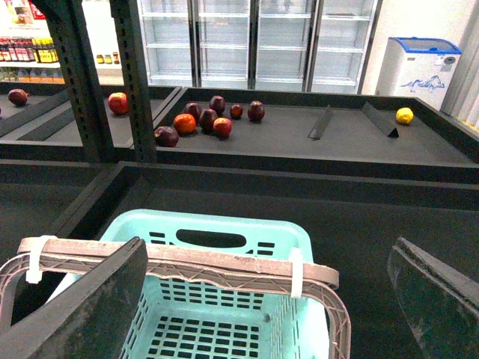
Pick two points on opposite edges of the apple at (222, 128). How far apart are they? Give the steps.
True size ≈ 7.5 cm
Endpoints: (222, 117), (222, 137)
Size in pixels = 137 − 117 = 20 px
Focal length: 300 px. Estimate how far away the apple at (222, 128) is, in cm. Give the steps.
Distance from the camera = focal length × true size ÷ size in pixels = 300 × 7.5 ÷ 20 = 112.5 cm
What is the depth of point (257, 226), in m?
0.433
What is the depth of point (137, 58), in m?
0.692
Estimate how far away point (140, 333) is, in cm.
47.0
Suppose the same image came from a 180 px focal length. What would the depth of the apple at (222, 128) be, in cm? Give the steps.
Distance from the camera = focal length × true size ÷ size in pixels = 180 × 7.5 ÷ 20 = 67.5 cm
